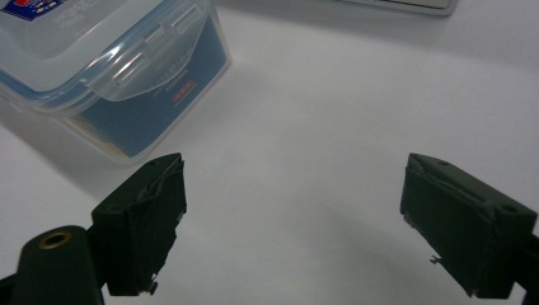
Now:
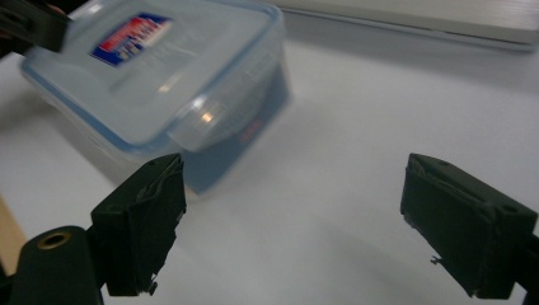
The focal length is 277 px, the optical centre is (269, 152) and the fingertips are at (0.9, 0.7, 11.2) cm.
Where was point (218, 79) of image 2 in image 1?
[136, 27]
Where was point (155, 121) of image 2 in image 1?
[68, 70]
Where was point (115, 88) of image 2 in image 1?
[26, 40]
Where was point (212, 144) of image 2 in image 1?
[135, 95]
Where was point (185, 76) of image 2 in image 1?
[102, 25]
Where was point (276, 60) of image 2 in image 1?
[205, 14]
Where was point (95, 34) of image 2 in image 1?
out of view
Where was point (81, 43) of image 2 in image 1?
out of view
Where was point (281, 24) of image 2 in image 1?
out of view
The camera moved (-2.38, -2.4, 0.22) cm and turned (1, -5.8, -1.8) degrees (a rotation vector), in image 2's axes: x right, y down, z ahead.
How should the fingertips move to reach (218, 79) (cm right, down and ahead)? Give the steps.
In image 1: (136, 27)
Lens distortion: small
Without the rotation = (136, 27) rotated by (-1, 5.8, 1.8) degrees = (174, 34)
Disparity in y = 34 − 79 = -45 px
Pixels from centre = 34 − 152 = -118 px
Depth = (focal length × move down − pixels from centre × move ahead) / disparity = (277 × (-2.4) − (-118) × 0.22) / (-45) = (-664.8 − (-25.96)) / (-45) = -638.84 / (-45) = 14.2 cm
Right of the camera = (x − centre x) × depth / focal length = (218 − 269) × 14.2 / 277 = -2.6 cm
Down from the camera = (y − centre y) × depth / focal length = (79 − 152) × 14.2 / 277 = -3.7 cm
From the fingertips = (right, down, depth) − fingertips = (-2.6, -3.7, 14.2) − (0.9, 0.7, 11.2) = (-3.5, -4.4, 3.0) cm
Between the fingers? no
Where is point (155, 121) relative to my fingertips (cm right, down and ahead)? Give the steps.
In image 1: (68, 70)
Lens distortion: small
Without the rotation = (68, 70) rotated by (-1, 5.8, 1.8) degrees = (111, 75)
Disparity in y = 75 − 121 = -46 px
Pixels from centre = 75 − 152 = -77 px
Depth = (focal length × move down − pixels from centre × move ahead) / disparity = (277 × (-2.4) − (-77) × 0.22) / (-46) = (-664.8 − (-16.94)) / (-46) = -647.86 / (-46) = 14.1 cm
Right of the camera = (x − centre x) × depth / focal length = (155 − 269) × 14.1 / 277 = -5.8 cm
Down from the camera = (y − centre y) × depth / focal length = (121 − 152) × 14.1 / 277 = -1.6 cm
From the fingertips = (right, down, depth) − fingertips = (-5.8, -1.6, 14.1) − (0.9, 0.7, 11.2) = (-6.7, -2.3, 2.9) cm
Between the fingers? no
